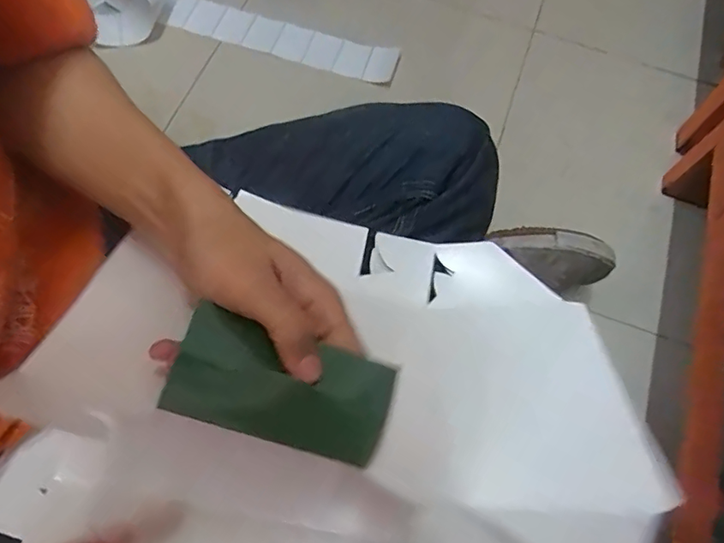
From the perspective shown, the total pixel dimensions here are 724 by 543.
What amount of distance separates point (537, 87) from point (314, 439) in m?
0.703

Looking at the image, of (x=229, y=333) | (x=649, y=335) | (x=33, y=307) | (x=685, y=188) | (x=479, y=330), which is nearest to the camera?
(x=229, y=333)

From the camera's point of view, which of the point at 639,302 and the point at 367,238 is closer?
the point at 367,238

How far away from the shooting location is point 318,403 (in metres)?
0.260

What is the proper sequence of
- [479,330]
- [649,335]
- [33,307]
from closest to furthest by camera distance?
[33,307] < [479,330] < [649,335]

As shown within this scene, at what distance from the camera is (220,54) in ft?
2.415

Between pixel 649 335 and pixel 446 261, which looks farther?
pixel 649 335

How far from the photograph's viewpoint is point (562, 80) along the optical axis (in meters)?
0.768

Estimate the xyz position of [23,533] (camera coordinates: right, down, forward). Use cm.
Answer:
(-21.2, 16.4, 33.7)

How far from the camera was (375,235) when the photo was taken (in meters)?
0.436

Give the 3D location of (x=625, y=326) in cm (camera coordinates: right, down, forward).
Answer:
(29.7, 6.2, 60.3)

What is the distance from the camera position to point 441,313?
1.408 ft

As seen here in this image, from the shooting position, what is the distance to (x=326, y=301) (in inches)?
10.87

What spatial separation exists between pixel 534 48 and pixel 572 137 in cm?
14.0

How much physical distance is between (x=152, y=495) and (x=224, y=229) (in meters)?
0.204

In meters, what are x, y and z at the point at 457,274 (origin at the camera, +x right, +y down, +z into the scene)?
(0.079, 0.003, 0.444)

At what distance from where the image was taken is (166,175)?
296mm

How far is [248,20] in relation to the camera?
74.4 centimetres

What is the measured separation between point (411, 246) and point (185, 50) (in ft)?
1.681

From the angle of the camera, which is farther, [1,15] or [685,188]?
[685,188]

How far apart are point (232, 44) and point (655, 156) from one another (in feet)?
1.919

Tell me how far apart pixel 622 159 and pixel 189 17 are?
62.8 cm

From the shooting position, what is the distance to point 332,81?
700 millimetres
